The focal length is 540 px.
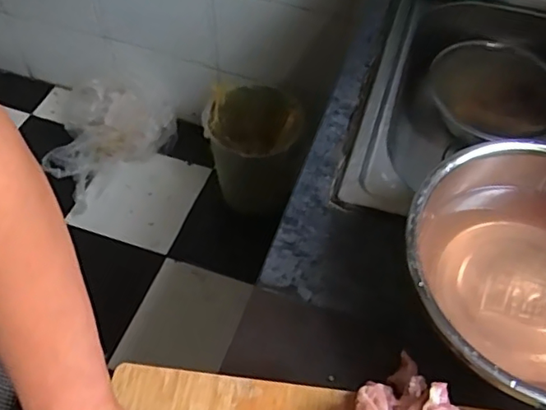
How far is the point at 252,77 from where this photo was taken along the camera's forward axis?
4.363 feet

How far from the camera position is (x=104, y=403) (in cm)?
38.6

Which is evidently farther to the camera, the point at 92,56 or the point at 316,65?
the point at 92,56

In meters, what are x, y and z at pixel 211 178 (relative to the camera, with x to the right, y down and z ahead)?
(-0.164, -0.074, 1.475)

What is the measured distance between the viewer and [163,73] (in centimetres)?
144.1

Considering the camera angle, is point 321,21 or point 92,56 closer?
point 321,21

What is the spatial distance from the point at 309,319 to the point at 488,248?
0.631 feet

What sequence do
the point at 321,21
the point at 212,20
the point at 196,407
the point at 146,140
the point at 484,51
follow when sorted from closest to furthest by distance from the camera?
the point at 196,407
the point at 484,51
the point at 321,21
the point at 212,20
the point at 146,140

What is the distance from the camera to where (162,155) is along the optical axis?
1.511 metres

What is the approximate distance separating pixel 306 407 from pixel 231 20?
3.205ft

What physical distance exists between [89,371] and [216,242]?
3.341 feet

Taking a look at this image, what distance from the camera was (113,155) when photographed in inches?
58.24

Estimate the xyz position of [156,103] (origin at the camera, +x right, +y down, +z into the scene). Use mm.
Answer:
(-318, -280, 1498)

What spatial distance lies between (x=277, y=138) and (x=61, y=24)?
0.666 m

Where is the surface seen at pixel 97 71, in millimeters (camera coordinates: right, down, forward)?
(-481, -368, 1499)

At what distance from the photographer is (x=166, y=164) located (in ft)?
4.925

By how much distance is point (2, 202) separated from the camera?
30.8 centimetres

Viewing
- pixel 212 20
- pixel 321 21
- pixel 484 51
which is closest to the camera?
pixel 484 51

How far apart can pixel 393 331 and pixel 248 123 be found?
90.5 cm

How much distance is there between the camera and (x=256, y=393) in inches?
18.64

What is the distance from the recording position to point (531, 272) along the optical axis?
52.6cm

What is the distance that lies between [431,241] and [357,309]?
0.100 m

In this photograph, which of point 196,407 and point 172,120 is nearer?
point 196,407
